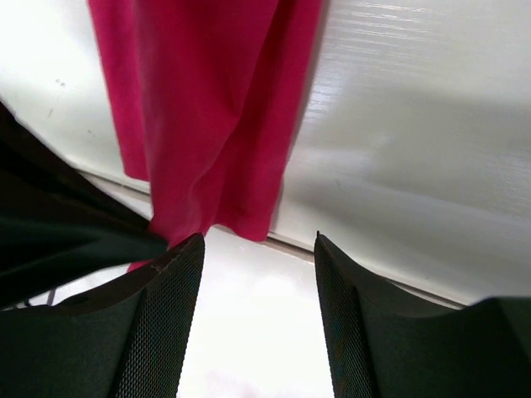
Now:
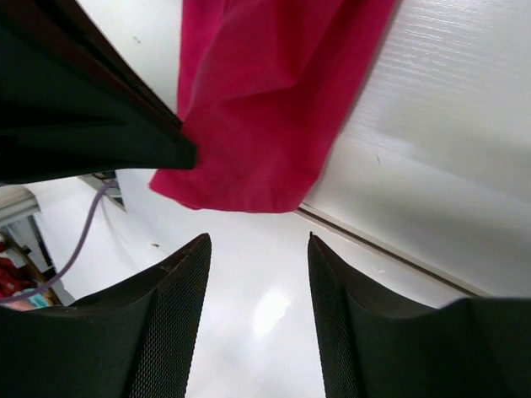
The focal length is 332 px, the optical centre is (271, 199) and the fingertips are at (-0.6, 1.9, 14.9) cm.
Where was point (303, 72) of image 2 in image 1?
[243, 108]
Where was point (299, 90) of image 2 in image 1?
[245, 123]
